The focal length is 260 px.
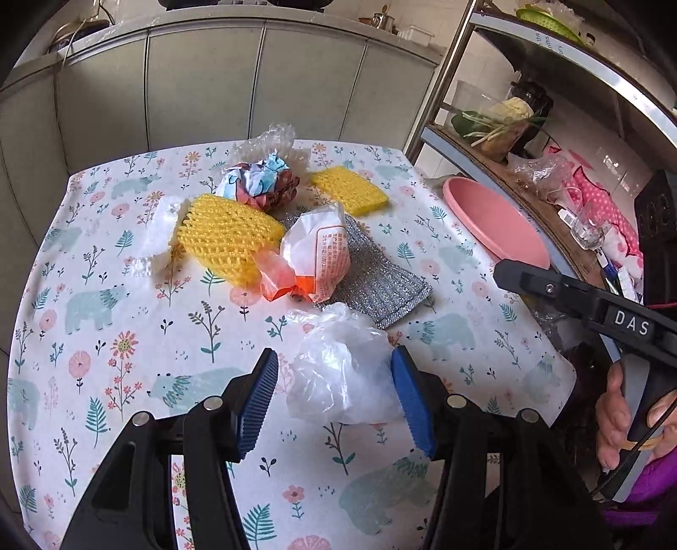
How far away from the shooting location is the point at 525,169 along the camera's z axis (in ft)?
1.32

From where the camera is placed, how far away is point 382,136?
3.519 feet

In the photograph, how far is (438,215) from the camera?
309 millimetres

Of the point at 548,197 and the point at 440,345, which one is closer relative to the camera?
the point at 440,345

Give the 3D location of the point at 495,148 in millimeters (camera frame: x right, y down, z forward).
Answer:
(390, -343, 488)

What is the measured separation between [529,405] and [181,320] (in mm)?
283

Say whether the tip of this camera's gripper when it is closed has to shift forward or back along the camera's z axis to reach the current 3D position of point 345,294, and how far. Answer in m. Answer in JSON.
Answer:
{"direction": "forward", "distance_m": 0.053}

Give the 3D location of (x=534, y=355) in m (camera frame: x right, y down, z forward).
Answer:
(0.199, 0.067, 0.201)

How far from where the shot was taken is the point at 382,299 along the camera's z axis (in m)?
0.19

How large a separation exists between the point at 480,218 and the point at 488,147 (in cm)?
21.7

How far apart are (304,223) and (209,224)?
2.91 inches

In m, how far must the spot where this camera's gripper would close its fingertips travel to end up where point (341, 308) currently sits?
0.03

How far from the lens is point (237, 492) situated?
0.10m

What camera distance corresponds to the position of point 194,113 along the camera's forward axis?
66.3cm

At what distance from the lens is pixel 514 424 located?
0.202 feet

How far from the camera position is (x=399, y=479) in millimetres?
119

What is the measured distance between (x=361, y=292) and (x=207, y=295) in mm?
110

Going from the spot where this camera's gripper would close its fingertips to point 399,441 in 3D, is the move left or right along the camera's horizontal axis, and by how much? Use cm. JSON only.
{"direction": "right", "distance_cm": 3.8}

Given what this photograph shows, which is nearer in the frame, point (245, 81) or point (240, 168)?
point (240, 168)

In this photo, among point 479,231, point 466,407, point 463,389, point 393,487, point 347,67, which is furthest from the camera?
point 347,67

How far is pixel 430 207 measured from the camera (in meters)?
0.32

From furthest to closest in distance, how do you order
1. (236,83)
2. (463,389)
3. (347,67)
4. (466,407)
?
(347,67) → (236,83) → (463,389) → (466,407)

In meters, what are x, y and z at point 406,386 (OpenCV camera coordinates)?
(0.028, 0.039, 0.098)

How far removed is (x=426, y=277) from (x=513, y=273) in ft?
0.34

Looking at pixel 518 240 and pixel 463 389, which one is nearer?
pixel 463 389

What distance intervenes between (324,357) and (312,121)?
104.9 cm

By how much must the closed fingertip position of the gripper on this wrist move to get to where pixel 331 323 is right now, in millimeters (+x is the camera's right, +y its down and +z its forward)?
(-2, -17, 2)
